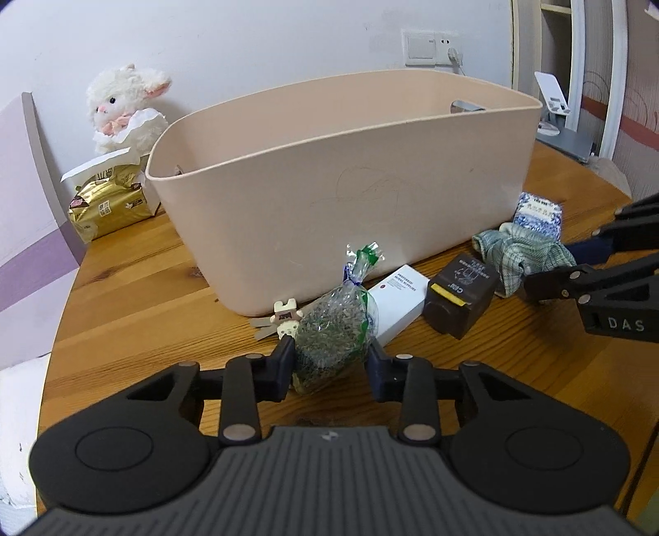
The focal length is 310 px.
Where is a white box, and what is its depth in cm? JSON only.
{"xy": [398, 297], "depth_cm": 19.3}
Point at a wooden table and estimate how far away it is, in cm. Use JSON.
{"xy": [136, 280], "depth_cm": 26.7}
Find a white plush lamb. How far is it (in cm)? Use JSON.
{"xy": [124, 107], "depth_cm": 34.9}
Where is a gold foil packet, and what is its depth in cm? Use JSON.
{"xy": [109, 206], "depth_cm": 32.7}
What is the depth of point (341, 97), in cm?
30.7
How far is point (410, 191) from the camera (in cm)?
17.1
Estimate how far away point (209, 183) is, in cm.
12.9
